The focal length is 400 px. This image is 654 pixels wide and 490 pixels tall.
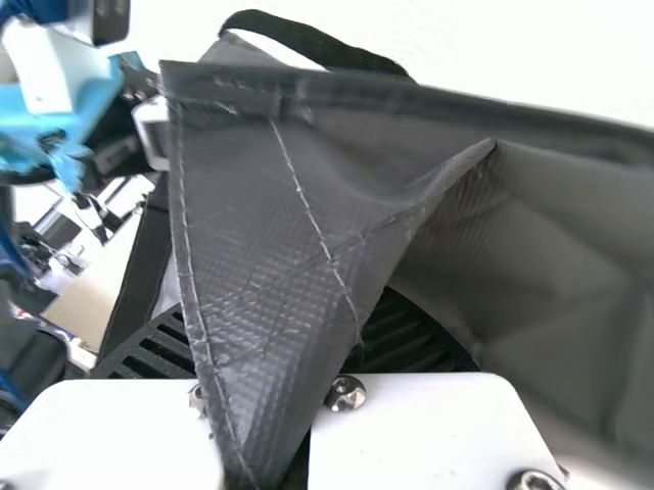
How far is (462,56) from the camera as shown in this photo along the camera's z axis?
0.466 meters

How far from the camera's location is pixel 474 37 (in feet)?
1.508
